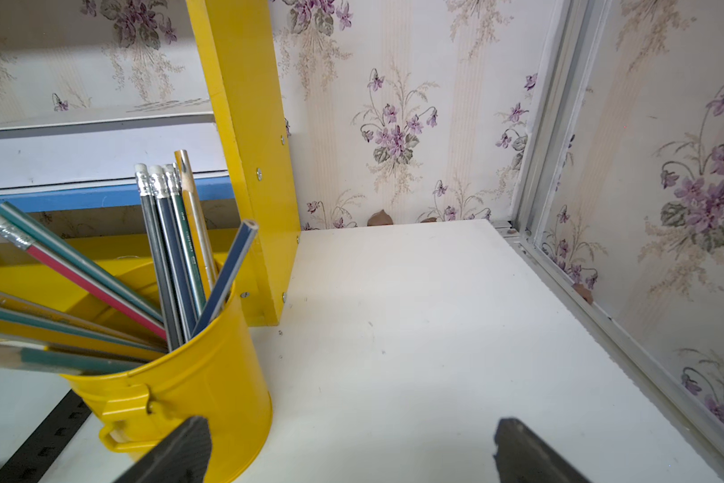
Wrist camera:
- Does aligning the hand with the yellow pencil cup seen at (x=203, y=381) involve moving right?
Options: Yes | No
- No
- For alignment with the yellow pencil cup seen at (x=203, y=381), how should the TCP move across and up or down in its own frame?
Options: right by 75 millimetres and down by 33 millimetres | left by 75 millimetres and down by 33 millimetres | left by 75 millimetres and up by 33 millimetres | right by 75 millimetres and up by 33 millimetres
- left by 75 millimetres and down by 33 millimetres
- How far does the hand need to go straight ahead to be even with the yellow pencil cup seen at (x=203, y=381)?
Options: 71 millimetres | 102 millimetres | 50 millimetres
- 50 millimetres
